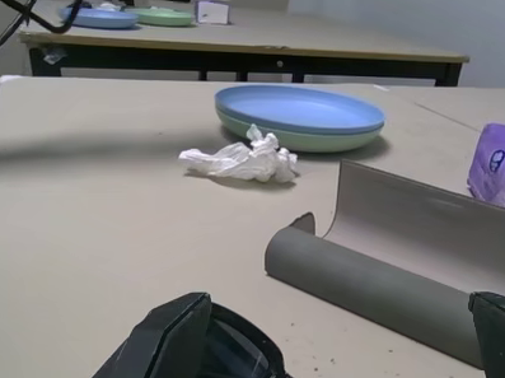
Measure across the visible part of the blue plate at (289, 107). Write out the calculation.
Physical span ≈ 18.3 cm
Endpoints: (217, 94), (382, 125)
Span in the image = sqrt((382 - 217)^2 + (125 - 94)^2) = 168 px
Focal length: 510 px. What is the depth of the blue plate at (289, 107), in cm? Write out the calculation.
Depth = focal length * physical span / span in the image = 510 * 18.3 / 168 = 55.6 cm
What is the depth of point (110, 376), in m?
0.09
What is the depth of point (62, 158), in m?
0.41
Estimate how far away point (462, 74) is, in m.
2.05
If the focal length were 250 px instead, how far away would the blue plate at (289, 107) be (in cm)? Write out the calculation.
Depth = focal length * physical span / span in the image = 250 * 18.3 / 168 = 27.2 cm
